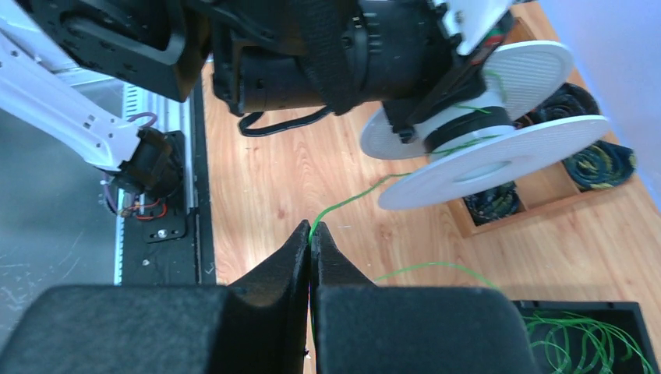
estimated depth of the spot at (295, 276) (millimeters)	85
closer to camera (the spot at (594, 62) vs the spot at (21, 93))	spot at (21, 93)
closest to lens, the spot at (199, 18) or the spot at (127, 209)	spot at (199, 18)
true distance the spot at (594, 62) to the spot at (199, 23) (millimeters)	713
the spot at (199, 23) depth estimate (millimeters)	150
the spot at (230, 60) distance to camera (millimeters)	151
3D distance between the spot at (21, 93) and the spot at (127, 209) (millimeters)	272
